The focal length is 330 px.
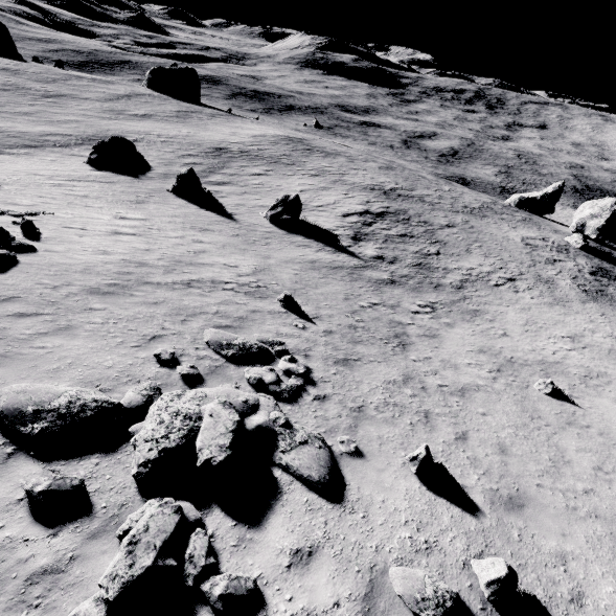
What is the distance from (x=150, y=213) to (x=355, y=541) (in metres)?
21.8

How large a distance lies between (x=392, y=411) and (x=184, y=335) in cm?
660

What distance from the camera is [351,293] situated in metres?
17.6

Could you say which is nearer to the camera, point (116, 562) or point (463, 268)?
point (116, 562)

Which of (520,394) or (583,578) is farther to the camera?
(520,394)

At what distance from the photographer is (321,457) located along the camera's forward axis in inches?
277

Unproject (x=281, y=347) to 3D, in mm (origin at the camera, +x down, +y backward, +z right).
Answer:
(1273, -10639, -821)

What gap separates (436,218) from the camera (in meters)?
34.4

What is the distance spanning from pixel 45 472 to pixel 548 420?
1367cm

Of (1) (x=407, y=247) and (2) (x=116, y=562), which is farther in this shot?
(1) (x=407, y=247)

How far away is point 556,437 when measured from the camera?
1033 centimetres

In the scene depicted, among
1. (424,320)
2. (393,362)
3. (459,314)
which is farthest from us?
(459,314)

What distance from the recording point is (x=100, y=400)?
672cm

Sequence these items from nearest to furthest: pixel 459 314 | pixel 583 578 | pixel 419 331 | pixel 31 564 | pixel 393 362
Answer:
pixel 31 564, pixel 583 578, pixel 393 362, pixel 419 331, pixel 459 314

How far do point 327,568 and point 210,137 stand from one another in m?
52.9

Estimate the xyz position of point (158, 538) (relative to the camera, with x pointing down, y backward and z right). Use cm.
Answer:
(325, -471, -210)

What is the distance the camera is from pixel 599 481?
8934 mm

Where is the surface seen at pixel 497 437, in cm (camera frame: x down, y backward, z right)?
(382, -965, 557)

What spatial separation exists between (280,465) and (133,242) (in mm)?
13974

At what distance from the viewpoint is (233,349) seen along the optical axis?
391 inches

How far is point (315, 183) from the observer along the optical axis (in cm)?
3690

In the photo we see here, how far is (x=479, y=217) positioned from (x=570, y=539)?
3774 cm

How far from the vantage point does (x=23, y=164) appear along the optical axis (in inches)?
1146
